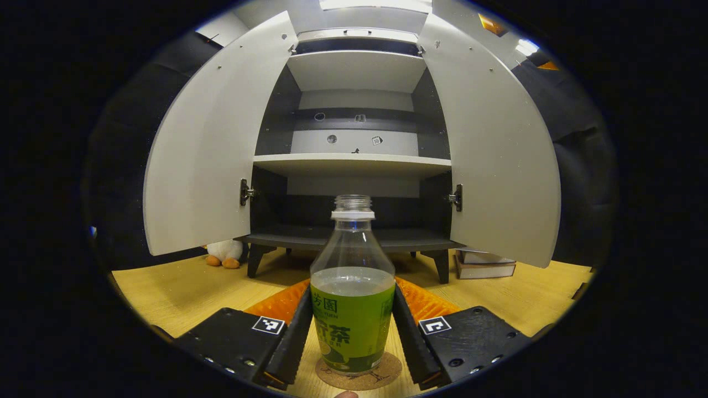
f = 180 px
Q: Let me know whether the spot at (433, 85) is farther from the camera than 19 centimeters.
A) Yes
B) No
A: A) Yes
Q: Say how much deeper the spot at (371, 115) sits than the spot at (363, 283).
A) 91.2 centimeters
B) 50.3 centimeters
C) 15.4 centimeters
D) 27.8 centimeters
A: B) 50.3 centimeters
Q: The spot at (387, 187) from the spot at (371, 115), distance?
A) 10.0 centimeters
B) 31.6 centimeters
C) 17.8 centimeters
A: B) 31.6 centimeters
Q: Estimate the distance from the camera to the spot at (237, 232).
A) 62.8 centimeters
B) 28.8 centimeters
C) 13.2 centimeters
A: B) 28.8 centimeters
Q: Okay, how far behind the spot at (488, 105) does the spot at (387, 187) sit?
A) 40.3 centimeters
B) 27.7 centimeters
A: A) 40.3 centimeters
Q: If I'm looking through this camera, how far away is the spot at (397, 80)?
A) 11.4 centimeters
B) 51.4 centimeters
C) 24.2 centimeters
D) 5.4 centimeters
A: B) 51.4 centimeters
